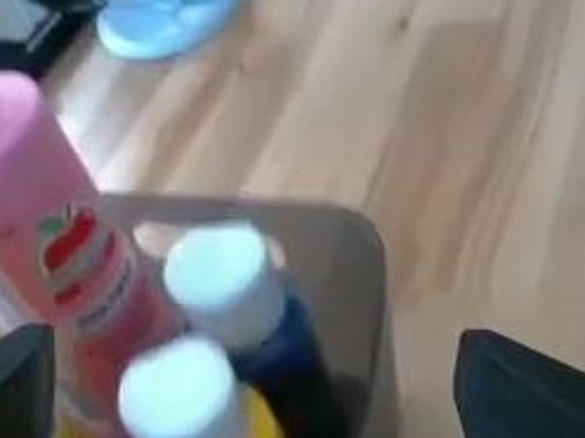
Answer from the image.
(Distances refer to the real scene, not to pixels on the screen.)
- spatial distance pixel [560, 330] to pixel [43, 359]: 21.8 cm
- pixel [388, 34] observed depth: 42.3 cm
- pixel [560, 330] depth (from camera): 27.4 cm
